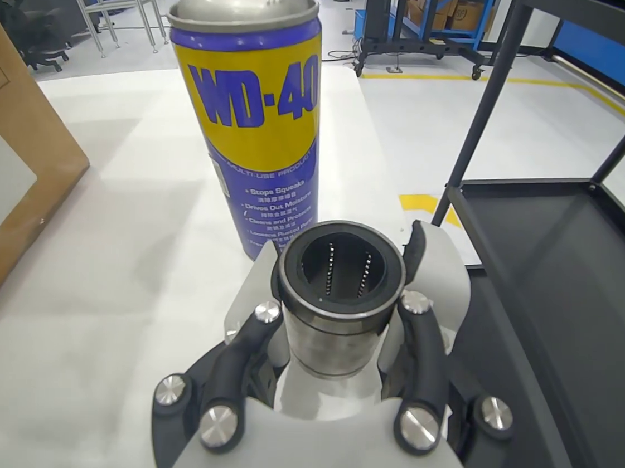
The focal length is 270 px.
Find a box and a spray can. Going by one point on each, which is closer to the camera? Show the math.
Box: at (33, 161), depth ~ 22.3 cm
Spray can: at (246, 32), depth ~ 9.3 cm
Depths: 9.3 < 22.3
Answer: spray can
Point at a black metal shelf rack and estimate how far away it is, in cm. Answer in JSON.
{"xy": [600, 312], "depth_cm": 39.8}
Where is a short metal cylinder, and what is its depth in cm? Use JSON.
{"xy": [342, 277], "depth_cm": 13.3}
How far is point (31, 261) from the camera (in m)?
0.213
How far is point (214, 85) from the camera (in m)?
0.106
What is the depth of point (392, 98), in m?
1.817
